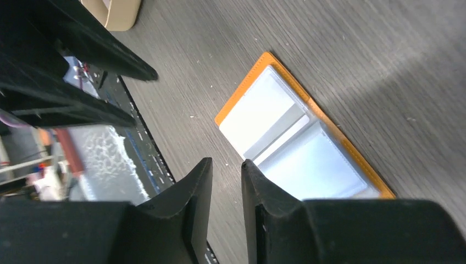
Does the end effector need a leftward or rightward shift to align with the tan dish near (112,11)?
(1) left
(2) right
1
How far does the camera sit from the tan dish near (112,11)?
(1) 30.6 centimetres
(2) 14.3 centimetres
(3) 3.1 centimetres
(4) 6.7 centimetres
1
